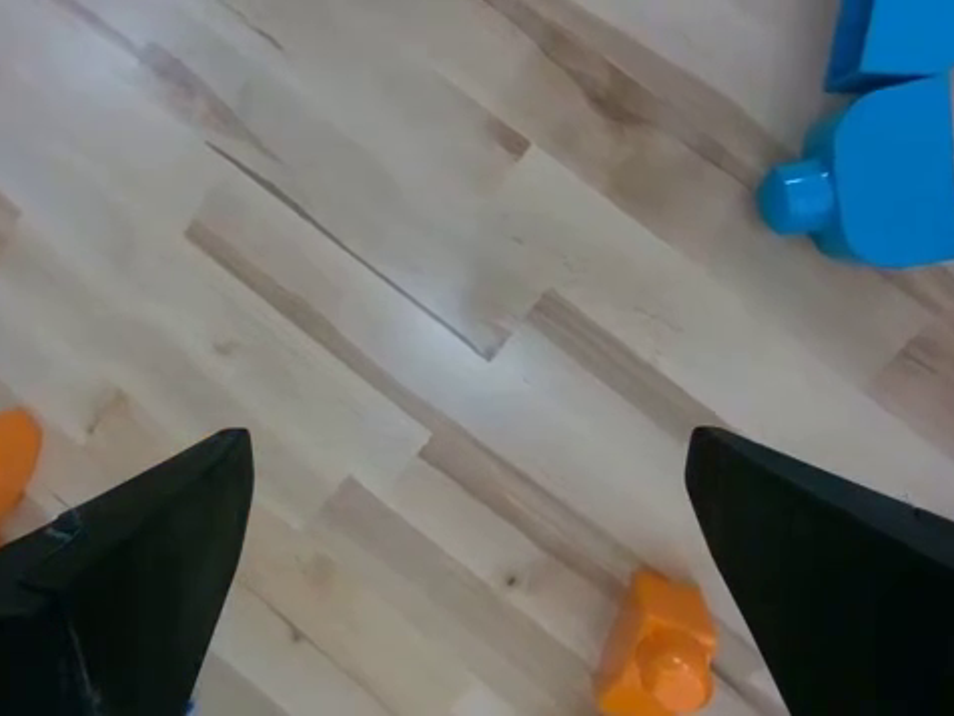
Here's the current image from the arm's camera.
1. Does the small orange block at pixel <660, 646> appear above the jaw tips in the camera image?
No.
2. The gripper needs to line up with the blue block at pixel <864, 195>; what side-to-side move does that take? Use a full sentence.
Compared with the fingertips, the blue block at pixel <864, 195> sits off to the side by 14.6 cm right.
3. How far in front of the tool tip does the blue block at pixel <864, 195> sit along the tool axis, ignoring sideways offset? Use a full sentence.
Looking down the gripper's axis, the fingertips are behind the blue block at pixel <864, 195> by 14.0 cm.
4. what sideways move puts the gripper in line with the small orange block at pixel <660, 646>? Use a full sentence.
The lateral shift required before the jaws line up with the small orange block at pixel <660, 646> is 8.4 cm right.
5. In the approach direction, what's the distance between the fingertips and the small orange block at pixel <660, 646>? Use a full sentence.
The approach-axis offset between the TCP and the small orange block at pixel <660, 646> is 10.5 cm.
